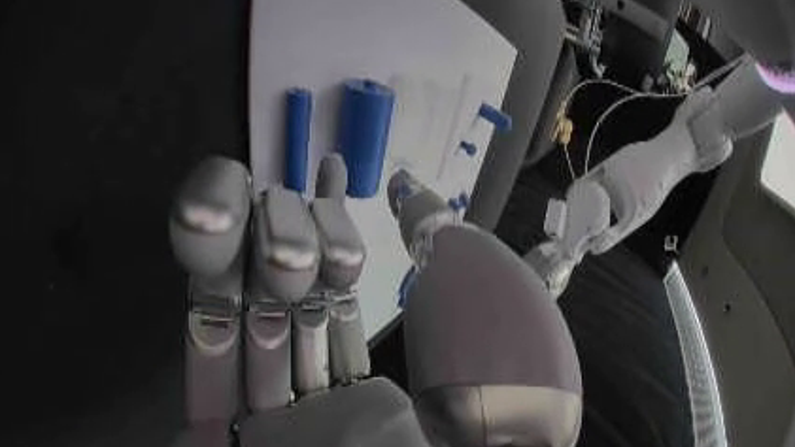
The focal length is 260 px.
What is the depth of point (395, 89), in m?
0.182
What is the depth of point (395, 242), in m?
0.295
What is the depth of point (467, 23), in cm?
20.0
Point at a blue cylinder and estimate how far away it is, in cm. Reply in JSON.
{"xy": [367, 104], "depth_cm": 13.4}
